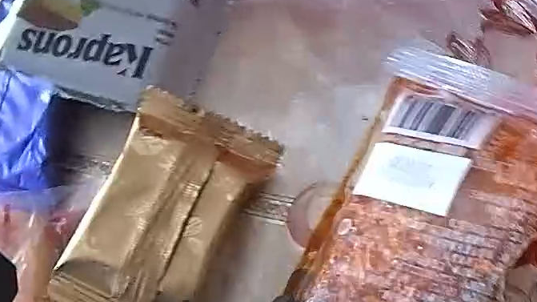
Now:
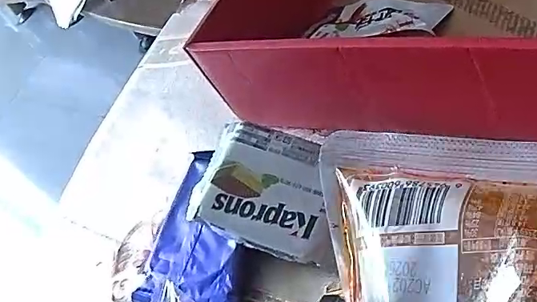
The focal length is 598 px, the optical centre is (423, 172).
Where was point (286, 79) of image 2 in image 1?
out of view
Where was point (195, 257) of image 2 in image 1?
[1, 121]
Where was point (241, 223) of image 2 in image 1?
[54, 64]
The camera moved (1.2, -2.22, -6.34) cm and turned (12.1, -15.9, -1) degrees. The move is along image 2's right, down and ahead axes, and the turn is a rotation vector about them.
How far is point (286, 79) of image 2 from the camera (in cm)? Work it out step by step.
Same point in image 1: out of view, so can't triangulate
Depth: about 29.9 cm
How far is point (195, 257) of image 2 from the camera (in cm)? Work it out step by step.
Same point in image 1: (1, 121)
Lens distortion: too large to triangulate
Depth: about 29.3 cm
